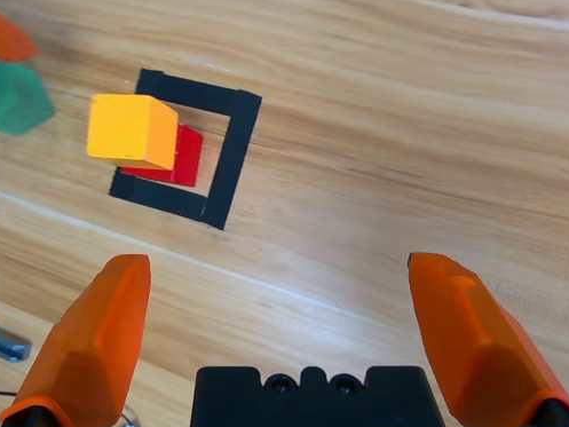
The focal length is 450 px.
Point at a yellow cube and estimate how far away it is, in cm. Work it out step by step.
Pixel: (133, 128)
Endpoints: (89, 127), (176, 134)
Span in pixels = √((176 − 89)² + (134 − 127)²) = 87 px
Real span ≈ 5.3 cm
Distance from the camera = focal length × real span ÷ span in pixels = 450 × 5.3 ÷ 87 = 27.4 cm
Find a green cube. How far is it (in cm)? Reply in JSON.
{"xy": [8, 96], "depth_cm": 33.3}
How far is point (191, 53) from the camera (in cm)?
34.0
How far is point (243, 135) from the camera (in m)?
0.33
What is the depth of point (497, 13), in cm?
28.7
